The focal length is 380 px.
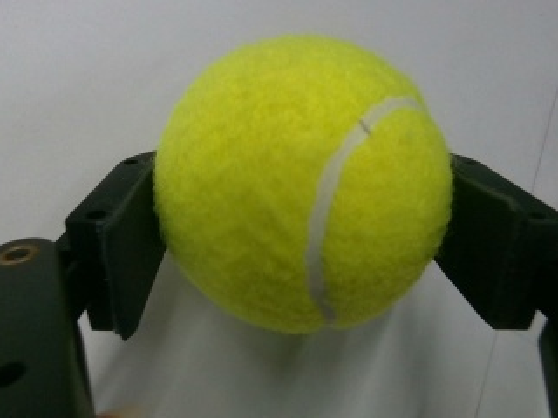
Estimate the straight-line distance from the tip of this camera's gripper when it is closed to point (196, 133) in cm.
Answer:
4.1

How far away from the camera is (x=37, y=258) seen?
0.068m

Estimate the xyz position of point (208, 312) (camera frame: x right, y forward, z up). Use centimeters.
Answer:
(-2.0, 10.4, -2.9)

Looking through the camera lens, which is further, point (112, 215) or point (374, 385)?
point (374, 385)

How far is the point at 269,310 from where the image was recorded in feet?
0.249

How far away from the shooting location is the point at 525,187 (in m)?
0.152

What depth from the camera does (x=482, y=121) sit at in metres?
0.165

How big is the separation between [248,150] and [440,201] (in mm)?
40

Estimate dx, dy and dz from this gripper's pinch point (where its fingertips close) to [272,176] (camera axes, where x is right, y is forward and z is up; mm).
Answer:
(-3, -42, 1)

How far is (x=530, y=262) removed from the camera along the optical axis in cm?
7.6

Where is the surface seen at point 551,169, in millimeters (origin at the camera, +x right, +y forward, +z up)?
(114, 159, 16)

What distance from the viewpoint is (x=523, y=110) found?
174mm

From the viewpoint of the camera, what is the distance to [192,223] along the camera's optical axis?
0.074 meters

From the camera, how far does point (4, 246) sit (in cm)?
7.2

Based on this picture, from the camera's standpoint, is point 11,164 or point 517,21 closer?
point 11,164

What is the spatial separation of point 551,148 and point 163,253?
0.167m

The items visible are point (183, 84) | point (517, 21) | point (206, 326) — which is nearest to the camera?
point (206, 326)

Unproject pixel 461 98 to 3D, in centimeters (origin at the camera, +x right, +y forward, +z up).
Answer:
(8.1, 17.0, 4.9)

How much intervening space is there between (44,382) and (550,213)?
8.9cm

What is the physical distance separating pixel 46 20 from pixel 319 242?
0.147m

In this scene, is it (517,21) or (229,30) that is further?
(517,21)

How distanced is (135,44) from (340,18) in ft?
0.314

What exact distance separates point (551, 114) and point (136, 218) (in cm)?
18.9

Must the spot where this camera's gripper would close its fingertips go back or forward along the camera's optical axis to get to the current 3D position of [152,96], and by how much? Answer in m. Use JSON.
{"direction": "forward", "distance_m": 0.028}

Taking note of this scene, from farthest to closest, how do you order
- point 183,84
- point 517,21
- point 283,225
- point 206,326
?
point 517,21 > point 183,84 > point 206,326 > point 283,225

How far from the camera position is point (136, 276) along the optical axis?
0.083 metres

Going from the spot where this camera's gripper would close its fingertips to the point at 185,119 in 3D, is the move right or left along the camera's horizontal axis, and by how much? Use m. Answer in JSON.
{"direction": "left", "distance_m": 0.021}
